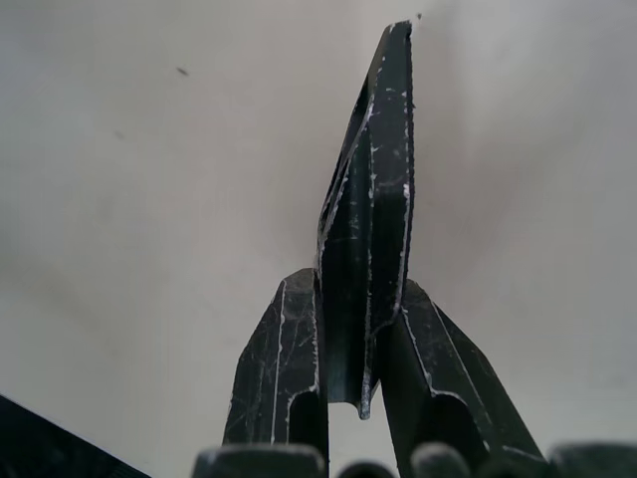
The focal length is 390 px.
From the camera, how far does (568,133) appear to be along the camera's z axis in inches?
3.31

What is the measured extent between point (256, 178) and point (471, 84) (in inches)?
2.28

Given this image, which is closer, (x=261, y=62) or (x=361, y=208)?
(x=361, y=208)

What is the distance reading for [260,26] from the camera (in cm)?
9.4

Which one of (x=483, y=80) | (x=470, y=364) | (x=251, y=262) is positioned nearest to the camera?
(x=470, y=364)

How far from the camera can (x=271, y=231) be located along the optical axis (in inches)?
4.35

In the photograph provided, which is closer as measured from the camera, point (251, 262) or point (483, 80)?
point (483, 80)

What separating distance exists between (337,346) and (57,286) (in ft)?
0.403

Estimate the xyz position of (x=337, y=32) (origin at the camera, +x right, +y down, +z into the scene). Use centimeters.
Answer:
(0.5, -4.7, 8.9)

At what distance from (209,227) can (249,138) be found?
0.100 feet

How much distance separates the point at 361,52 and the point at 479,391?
0.241ft

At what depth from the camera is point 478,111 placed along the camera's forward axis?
8.7 cm

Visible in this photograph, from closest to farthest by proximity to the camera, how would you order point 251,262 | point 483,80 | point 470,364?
point 470,364 → point 483,80 → point 251,262

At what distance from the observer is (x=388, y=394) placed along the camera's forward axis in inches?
2.95

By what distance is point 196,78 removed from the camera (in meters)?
0.103

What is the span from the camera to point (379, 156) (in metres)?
0.070

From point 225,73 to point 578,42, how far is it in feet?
0.262

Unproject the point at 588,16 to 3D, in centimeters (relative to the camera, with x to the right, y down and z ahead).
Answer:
(5.4, -4.4, 7.7)

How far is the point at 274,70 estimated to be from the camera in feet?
0.316

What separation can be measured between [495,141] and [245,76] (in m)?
0.063

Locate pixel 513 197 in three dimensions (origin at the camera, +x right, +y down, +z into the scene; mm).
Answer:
(45, -9, 90)

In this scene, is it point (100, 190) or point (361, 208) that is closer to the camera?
point (361, 208)

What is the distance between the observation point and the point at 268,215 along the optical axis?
0.109 meters
